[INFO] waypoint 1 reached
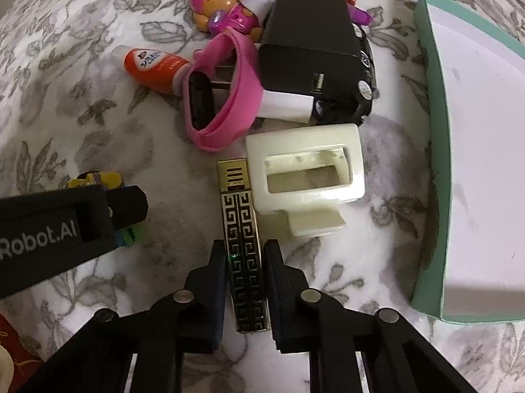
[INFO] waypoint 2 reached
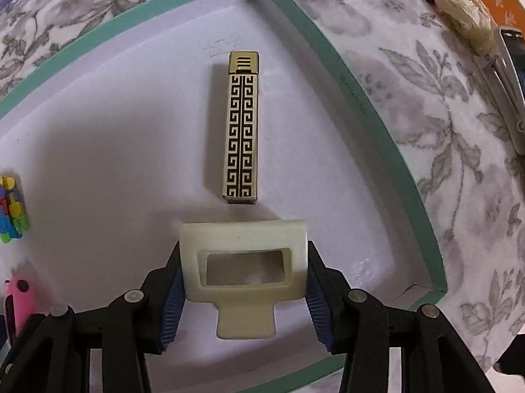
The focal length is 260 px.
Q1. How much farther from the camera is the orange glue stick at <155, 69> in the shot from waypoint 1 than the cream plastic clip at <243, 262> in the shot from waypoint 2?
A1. 0.9 in.

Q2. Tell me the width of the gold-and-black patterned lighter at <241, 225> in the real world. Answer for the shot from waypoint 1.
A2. 0.6 in.

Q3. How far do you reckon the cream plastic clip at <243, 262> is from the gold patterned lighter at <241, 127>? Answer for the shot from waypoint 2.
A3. 2.5 in.

